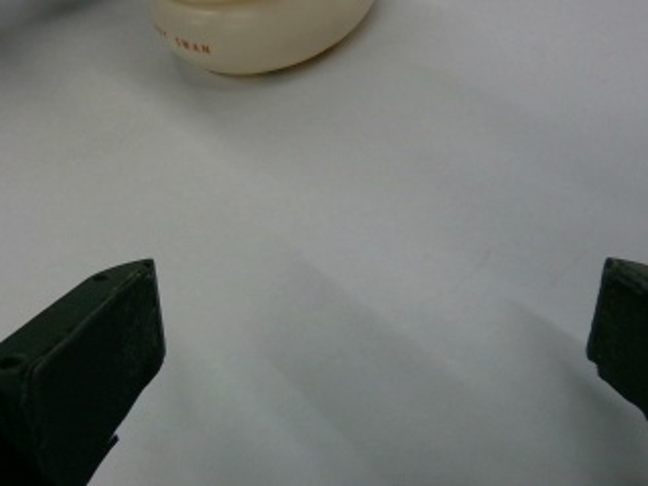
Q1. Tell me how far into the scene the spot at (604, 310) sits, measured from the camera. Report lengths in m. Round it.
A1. 0.08 m from the camera.

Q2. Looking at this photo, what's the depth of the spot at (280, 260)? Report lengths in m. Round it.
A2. I'd estimate 0.14 m.

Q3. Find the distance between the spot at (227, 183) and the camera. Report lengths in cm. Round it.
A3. I'd say 16 cm.

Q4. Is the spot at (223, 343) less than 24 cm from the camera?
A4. Yes

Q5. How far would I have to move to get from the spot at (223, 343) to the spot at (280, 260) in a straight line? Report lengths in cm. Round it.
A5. Around 3 cm, point to point.

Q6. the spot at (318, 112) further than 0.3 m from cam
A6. No

